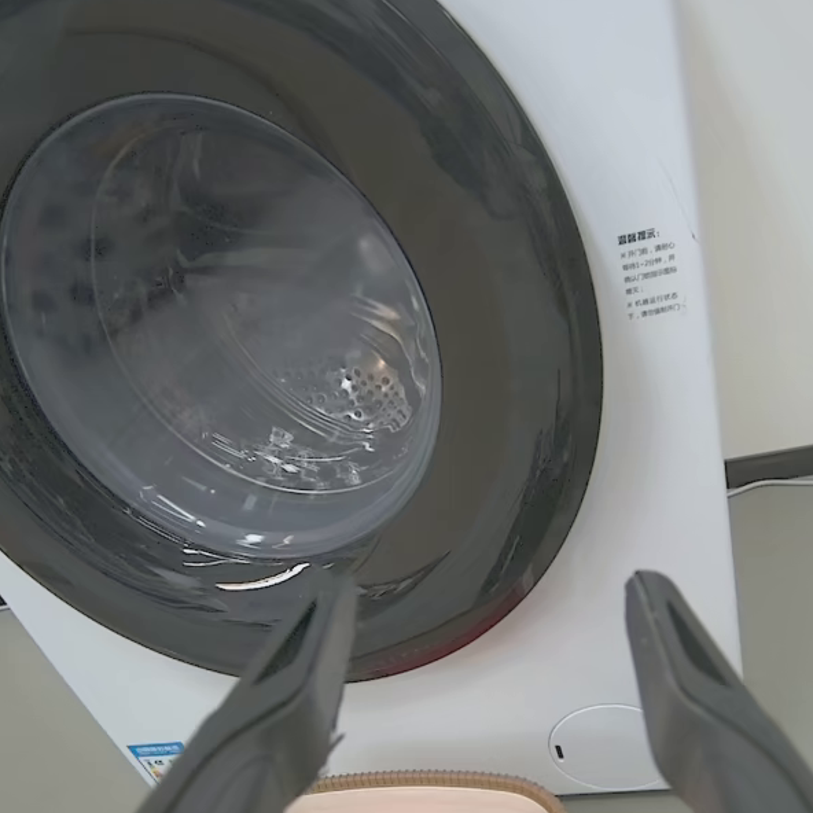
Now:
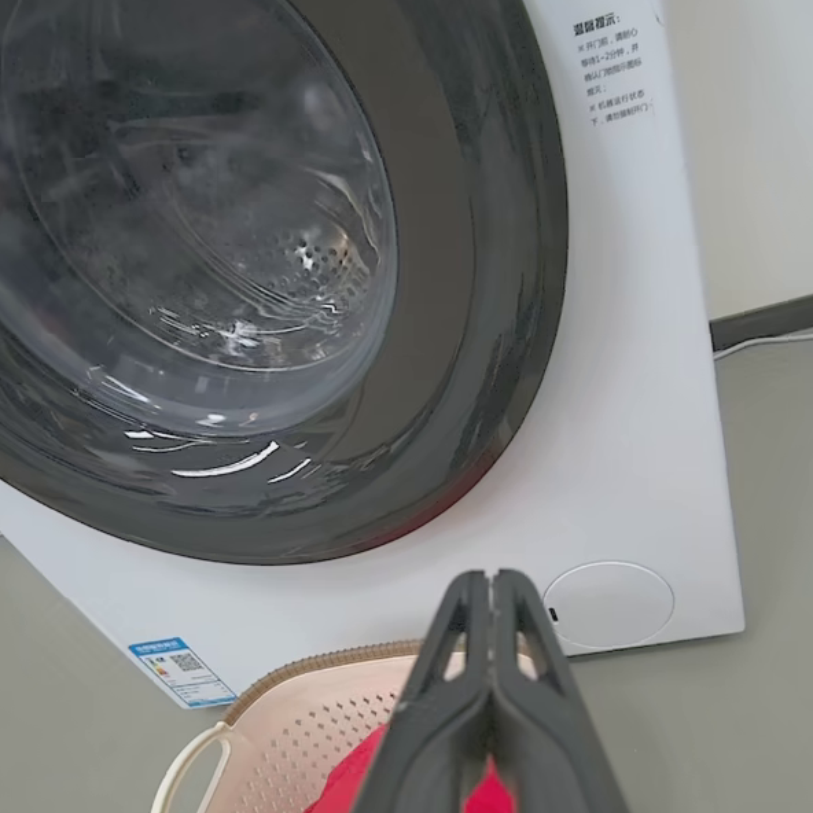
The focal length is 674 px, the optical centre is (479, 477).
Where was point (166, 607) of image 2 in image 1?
[173, 713]
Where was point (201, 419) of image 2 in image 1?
[240, 539]
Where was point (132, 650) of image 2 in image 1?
[131, 750]
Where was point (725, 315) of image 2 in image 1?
[742, 455]
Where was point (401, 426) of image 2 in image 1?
[429, 562]
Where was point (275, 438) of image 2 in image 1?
[310, 560]
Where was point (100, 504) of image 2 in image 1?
[128, 608]
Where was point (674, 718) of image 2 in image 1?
out of view
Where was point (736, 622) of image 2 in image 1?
hidden
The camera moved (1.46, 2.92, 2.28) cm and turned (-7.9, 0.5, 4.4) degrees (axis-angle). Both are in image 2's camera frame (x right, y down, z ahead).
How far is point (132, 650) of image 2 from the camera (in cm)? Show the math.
Same point in image 1: (131, 750)
Lens distortion: small
Without the rotation = (131, 750) rotated by (7.9, -0.5, -4.4) degrees = (158, 672)
Disparity in x = 158 − 132 = 26 px
Pixels from centre = 158 − 479 = -321 px
Depth = (focal length × move right − pixels from centre × move ahead) / disparity = (674 × 1.46 − (-321) × 2.28) / 26 = (984.04 − (-731.88)) / 26 = 1715.92 / 26 = 66.0 cm
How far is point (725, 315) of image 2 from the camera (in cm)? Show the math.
Same point in image 1: (742, 455)
Lens distortion: small
Without the rotation = (742, 455) rotated by (7.9, -0.5, -4.4) degrees = (733, 341)
Disparity in y = 341 − 315 = 26 px
Pixels from centre = 341 − 477 = -136 px
Depth = (focal length × move down − pixels from centre × move ahead) / disparity = (674 × 2.92 − (-136) × 2.28) / 26 = (1968.08 − (-310.08)) / 26 = 2278.16 / 26 = 87.6 cm
